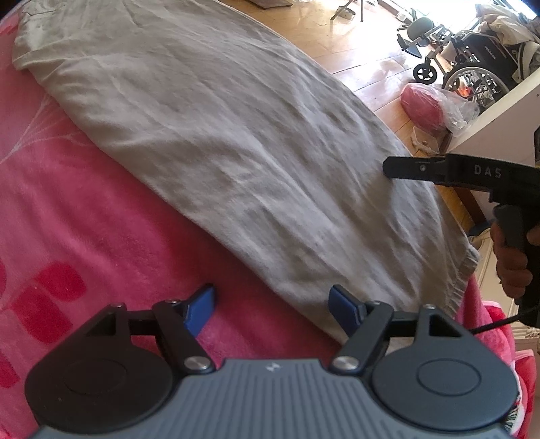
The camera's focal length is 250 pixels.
Input: How far back from the lens is the beige garment near column 236, row 152 in millimeters?
Output: 163 mm or so.
Input: What's the distance from my viewpoint to pixel column 237, row 279 in millimeters?
Output: Its depth is about 153 mm.
Input: distance from camera to the bed near column 67, row 209 in millimeters?
Output: It's roughly 133 mm from the lens.
Input: As seen in the photo, which lies farther from the camera: pixel column 223, row 129 or pixel column 267, row 49?
Output: Probably pixel column 267, row 49.
Input: depth from camera for pixel column 145, row 142
(Unit: millimeters)
Output: 147 mm, roughly.
Input: Check: pixel column 313, row 330 nearer than 70 mm to camera? Return a boolean.
Output: False
Input: Please tell me the depth of pixel column 256, row 33 as seen from the camera. (Unit: millimeters)
Output: Maybe 215 mm.
Input: How far off is pixel column 390, row 311 from whoever took this picture in millimeters?
Output: 91 mm or so.
